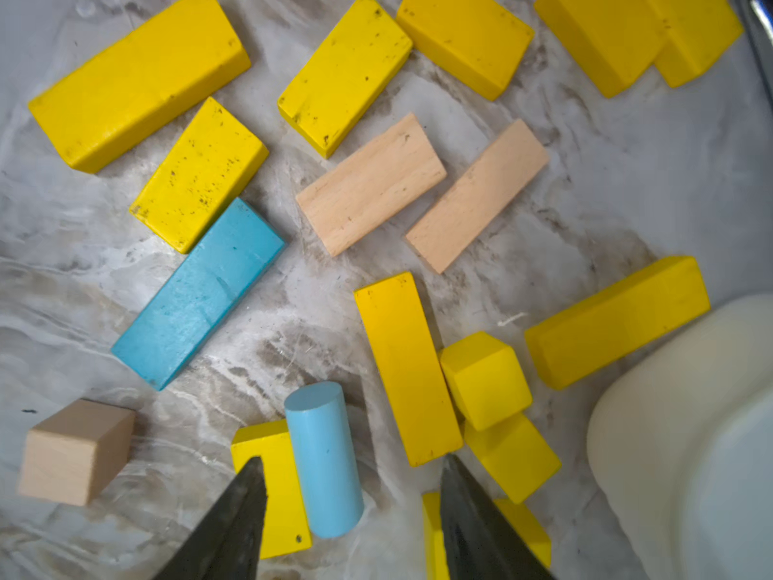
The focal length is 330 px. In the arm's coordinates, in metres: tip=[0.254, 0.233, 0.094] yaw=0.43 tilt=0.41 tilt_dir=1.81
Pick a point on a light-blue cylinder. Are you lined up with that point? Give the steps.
Light-blue cylinder: at (323, 456)
Going straight down, the gripper lands at: (345, 390)
Gap right in the picture ≈ -0.010 m
Gap up in the picture ≈ -0.024 m
Picture right, in the arm's axes = (cos(yaw), sin(yaw)) = (cos(0.43), sin(0.43)) = (0.909, 0.417)
Picture up, in the arm's axes = (-sin(yaw), cos(yaw)) = (-0.417, 0.909)
Move = gap right × picture right + gap up × picture up = -0.010 × (0.909, 0.417) + (-0.024) × (-0.417, 0.909) = (0.001, -0.026) m
Target = tip + move = (0.254, 0.233) + (0.001, -0.026) = (0.255, 0.207) m
Distance to move = √(0.001² + (-0.026)²) = 0.026 m
Lined up (within 0.02 m)? 0.026 ≥ 0.02, so no
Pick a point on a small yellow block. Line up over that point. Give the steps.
Small yellow block: at (281, 501)
Going straight down, the gripper lands at: (345, 390)
Gap right in the picture ≈ -0.031 m
Gap up in the picture ≈ -0.054 m
Picture right, in the arm's axes = (cos(yaw), sin(yaw)) = (cos(0.43), sin(0.43)) = (0.909, 0.417)
Picture up, in the arm's axes = (-sin(yaw), cos(yaw)) = (-0.417, 0.909)
Move = gap right × picture right + gap up × picture up = -0.031 × (0.909, 0.417) + (-0.054) × (-0.417, 0.909) = (-0.006, -0.062) m
Target = tip + move = (0.254, 0.233) + (-0.006, -0.062) = (0.248, 0.171) m
Distance to move = √((-0.006)² + (-0.062)²) = 0.062 m
Lined up before the move (within 0.02 m)? 0.062 ≥ 0.02, so no
